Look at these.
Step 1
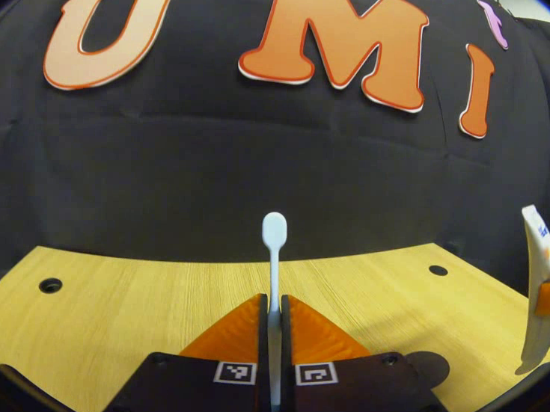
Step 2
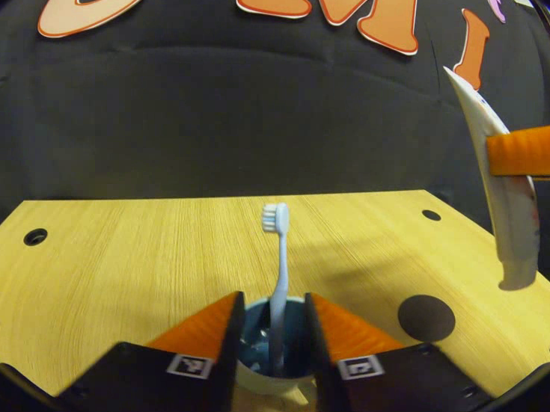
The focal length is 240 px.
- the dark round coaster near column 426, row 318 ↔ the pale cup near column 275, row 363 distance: 266mm
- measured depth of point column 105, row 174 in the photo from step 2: 371mm
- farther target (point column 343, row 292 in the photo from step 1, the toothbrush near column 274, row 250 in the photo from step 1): Point column 343, row 292 in the photo from step 1
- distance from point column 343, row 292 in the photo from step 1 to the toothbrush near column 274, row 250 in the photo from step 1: 327mm
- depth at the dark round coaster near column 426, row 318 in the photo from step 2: 251mm
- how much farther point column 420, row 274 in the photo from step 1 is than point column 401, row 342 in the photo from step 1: 194mm
